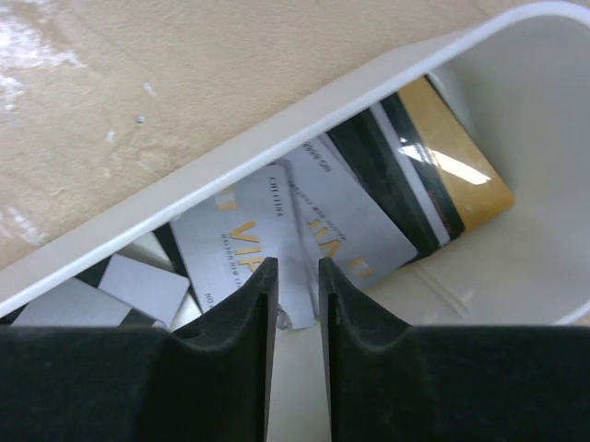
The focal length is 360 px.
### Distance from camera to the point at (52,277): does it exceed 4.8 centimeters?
Yes.

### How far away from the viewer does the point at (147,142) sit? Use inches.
Approximately 6.1 inches.

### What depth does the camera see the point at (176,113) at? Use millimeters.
Approximately 153 millimeters.

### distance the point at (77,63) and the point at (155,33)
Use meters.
Approximately 0.032 meters.

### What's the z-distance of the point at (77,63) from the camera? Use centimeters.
Approximately 14.0 centimeters.

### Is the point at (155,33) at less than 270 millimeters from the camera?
Yes.

